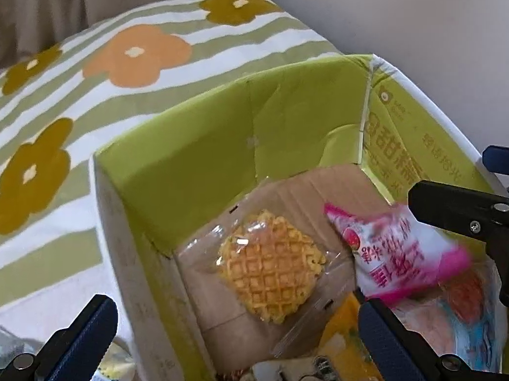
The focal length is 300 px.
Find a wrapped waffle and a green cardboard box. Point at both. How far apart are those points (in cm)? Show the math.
Wrapped waffle: pixel (270, 272), depth ≈ 23.4 cm
Green cardboard box: pixel (239, 121), depth ≈ 22.8 cm
Offset across the image ≈ 12.1 cm
Depth offset = 23.4 - 22.8 = 0.6 cm
Distance = √(offset across the image² + depth offset²) = √(12.1² + 0.6²) = 12.1 cm
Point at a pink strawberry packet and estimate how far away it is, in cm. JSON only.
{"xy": [400, 252], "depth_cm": 19.6}
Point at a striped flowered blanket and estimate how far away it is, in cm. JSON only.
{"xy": [42, 110], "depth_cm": 62.6}
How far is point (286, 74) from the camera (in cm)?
21.5
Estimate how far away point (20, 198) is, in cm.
51.6
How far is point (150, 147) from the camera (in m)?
0.198
